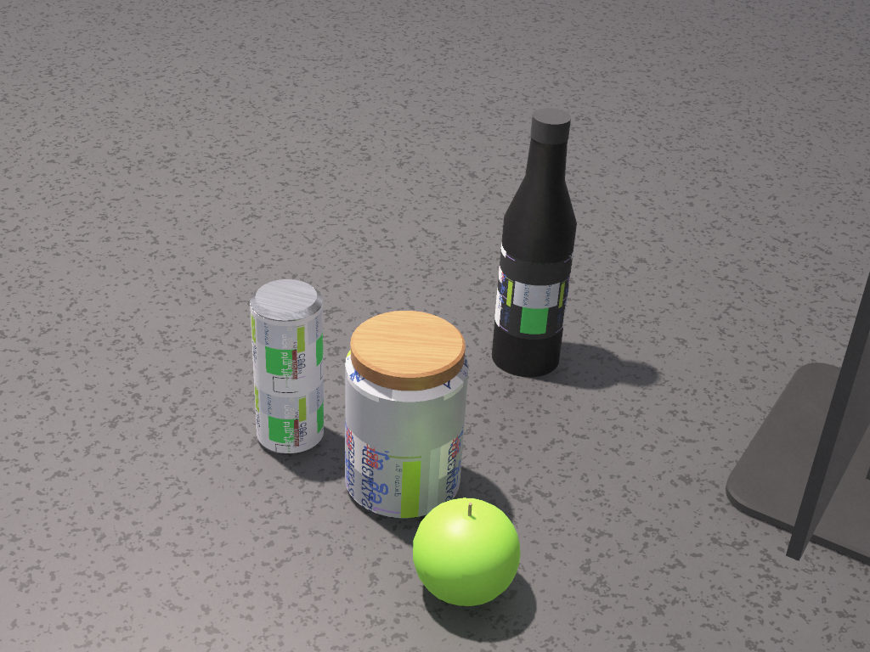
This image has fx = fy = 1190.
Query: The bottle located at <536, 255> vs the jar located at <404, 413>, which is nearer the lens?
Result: the jar
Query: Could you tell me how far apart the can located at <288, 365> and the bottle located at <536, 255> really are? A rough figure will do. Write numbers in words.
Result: twenty-two centimetres
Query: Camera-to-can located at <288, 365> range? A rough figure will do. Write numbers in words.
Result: eighty-eight centimetres
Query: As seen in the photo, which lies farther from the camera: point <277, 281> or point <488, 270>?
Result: point <488, 270>
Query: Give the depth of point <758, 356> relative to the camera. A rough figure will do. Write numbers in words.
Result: one hundred seven centimetres
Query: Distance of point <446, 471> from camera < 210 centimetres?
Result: yes
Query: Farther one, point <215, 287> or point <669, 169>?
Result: point <669, 169>
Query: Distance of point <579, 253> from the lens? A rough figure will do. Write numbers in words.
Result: one hundred twenty-one centimetres
